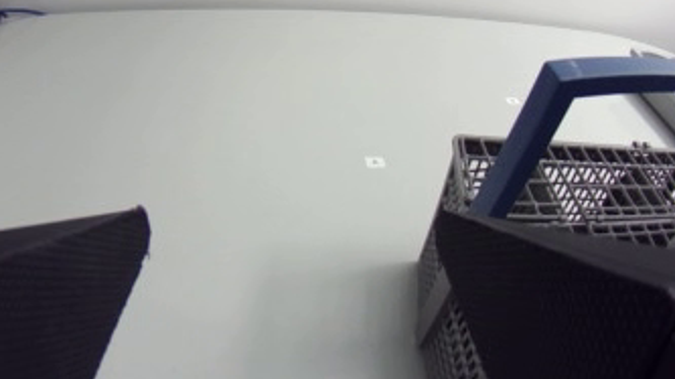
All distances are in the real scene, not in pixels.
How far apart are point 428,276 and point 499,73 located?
402 mm

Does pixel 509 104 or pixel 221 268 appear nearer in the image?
pixel 221 268

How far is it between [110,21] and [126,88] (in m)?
0.212

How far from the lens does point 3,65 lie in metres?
0.489

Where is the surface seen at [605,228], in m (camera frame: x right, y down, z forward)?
(0.147, 0.027, 0.223)

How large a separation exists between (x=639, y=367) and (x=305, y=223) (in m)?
0.327

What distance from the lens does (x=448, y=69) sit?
590mm

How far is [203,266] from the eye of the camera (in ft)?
1.071

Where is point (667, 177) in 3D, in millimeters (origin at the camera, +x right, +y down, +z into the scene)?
(240, 3, 272)

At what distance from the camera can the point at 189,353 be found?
0.900ft

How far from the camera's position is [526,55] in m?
0.654

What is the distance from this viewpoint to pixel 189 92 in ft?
1.603

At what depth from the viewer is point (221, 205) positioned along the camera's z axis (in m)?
0.372

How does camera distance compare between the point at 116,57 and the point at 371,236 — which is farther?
the point at 116,57

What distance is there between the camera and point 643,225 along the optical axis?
0.223 m

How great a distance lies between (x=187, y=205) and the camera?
1.205ft

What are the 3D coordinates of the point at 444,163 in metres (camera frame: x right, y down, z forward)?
(0.106, -0.024, 0.445)

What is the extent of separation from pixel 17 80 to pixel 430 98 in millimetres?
522

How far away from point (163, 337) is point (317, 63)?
0.394 meters

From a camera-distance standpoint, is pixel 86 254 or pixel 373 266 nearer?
pixel 86 254

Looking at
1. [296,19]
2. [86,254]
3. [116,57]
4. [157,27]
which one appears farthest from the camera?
[296,19]

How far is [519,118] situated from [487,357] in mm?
118

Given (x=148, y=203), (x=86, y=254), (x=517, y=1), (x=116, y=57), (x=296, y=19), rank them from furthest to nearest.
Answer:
1. (x=517, y=1)
2. (x=296, y=19)
3. (x=116, y=57)
4. (x=148, y=203)
5. (x=86, y=254)
